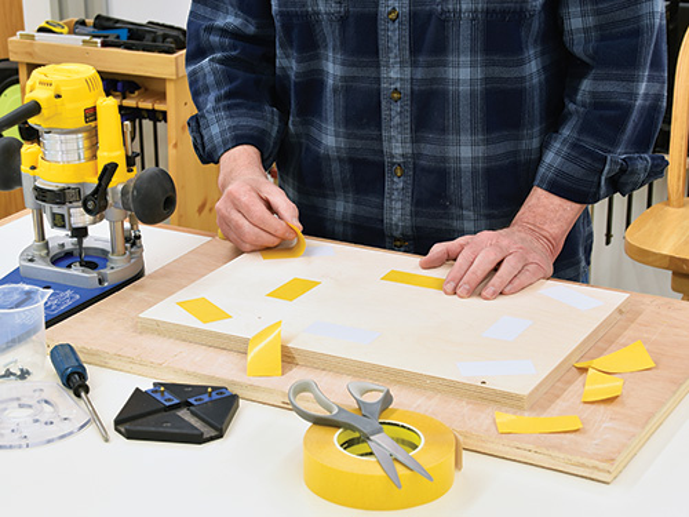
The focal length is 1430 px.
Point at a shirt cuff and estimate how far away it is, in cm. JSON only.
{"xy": [594, 173], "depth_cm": 165.4}
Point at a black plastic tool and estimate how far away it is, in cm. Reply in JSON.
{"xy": [177, 414], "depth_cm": 129.7}
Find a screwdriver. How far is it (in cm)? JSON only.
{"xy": [75, 379], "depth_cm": 134.9}
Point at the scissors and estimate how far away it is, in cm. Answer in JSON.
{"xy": [358, 422], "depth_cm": 122.4}
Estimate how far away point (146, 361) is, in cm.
139.3
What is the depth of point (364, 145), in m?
1.779
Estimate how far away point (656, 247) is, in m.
2.041
